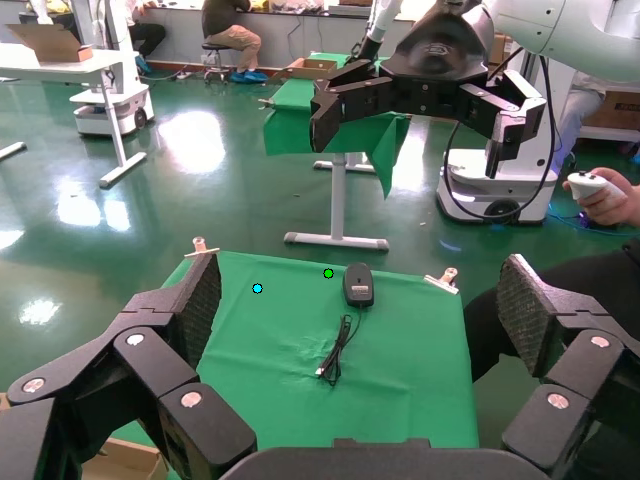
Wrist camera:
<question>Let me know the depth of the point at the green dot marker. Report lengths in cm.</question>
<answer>94.5cm</answer>
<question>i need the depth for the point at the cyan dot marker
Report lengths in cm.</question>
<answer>89.5cm</answer>
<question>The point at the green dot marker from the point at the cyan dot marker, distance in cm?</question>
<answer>15.7cm</answer>
